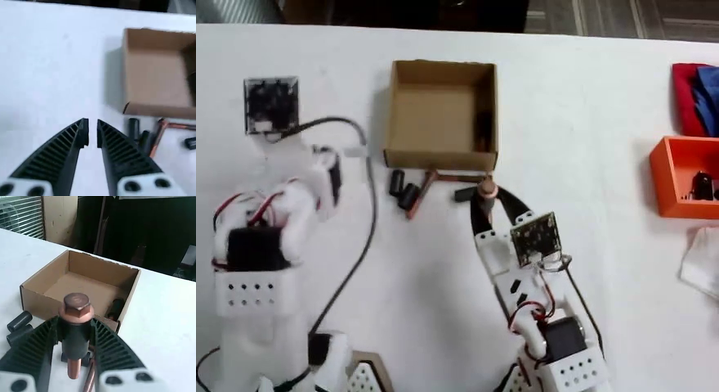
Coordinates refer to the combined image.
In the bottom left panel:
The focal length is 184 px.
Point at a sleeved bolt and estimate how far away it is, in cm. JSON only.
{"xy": [76, 305], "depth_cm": 11.1}
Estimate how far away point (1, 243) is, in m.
0.520
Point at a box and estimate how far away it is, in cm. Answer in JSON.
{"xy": [35, 298], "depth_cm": 26.6}
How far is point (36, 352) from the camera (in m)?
0.094
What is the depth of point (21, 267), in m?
0.422
